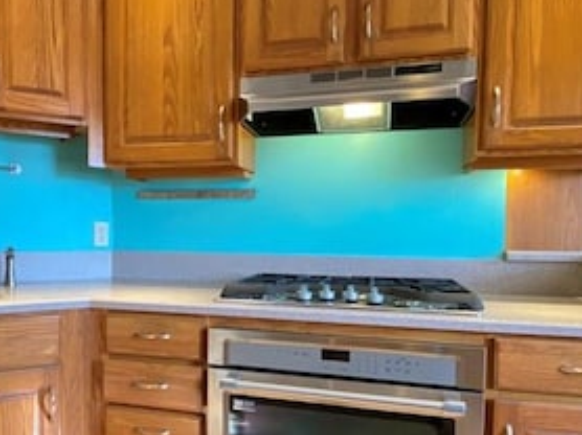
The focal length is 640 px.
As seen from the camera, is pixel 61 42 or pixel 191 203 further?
pixel 191 203

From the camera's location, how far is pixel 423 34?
2.07 m

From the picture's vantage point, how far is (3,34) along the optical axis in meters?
2.09

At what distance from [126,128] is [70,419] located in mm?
1044

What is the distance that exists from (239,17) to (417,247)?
104 cm

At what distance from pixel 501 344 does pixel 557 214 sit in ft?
2.58

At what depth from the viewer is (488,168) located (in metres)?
2.25

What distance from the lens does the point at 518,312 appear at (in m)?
1.89

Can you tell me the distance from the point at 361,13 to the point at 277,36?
277 mm

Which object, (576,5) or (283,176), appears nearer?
(576,5)

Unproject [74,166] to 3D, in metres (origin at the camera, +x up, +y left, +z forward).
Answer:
(0.21, 0.91, 2.62)

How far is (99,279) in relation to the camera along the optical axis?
268 cm

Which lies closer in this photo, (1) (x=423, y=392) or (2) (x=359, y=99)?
(1) (x=423, y=392)

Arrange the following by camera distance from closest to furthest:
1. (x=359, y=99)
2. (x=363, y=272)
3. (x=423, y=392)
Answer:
(x=423, y=392) < (x=359, y=99) < (x=363, y=272)

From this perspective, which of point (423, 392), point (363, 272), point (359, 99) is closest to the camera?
point (423, 392)

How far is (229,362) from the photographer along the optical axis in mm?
1911

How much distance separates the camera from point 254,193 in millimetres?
2596

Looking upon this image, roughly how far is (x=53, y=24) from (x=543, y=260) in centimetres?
189

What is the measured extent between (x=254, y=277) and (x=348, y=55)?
33.7 inches

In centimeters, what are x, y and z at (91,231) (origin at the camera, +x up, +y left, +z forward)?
(-6, 87, 269)

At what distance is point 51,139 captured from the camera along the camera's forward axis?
2556mm

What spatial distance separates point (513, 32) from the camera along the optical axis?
203cm

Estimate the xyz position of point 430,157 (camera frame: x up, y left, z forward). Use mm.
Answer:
(210, -492, 2445)
